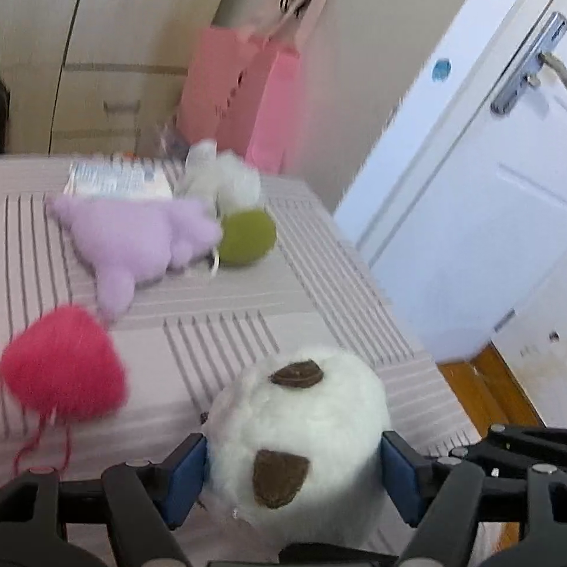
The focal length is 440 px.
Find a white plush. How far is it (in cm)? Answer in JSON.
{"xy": [226, 178], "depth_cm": 33.1}
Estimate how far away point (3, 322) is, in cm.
21.5
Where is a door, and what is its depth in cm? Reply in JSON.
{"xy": [520, 172], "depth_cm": 75.7}
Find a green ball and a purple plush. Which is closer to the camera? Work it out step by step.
Green ball: at (248, 237), depth: about 31.7 cm
Purple plush: at (135, 240), depth: about 25.9 cm
Compare the depths: 25.9 < 31.7
Closer to the camera: purple plush
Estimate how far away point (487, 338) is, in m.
1.50
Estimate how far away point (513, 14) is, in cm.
43.8
